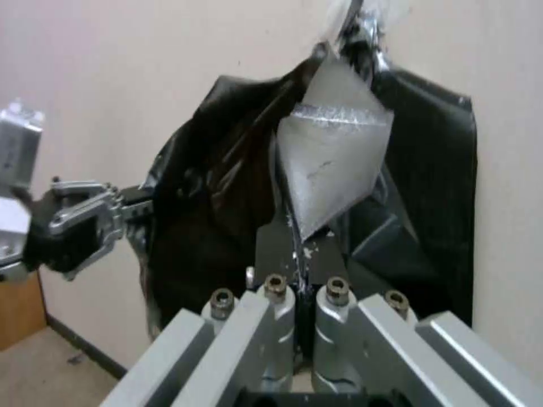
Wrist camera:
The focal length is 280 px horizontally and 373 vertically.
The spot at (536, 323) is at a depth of 345 millimetres.
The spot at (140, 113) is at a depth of 701 millimetres.
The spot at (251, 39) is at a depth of 477 millimetres.
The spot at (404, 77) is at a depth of 329 millimetres.
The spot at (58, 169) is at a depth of 1025 millimetres.
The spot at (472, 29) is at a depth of 315 millimetres.
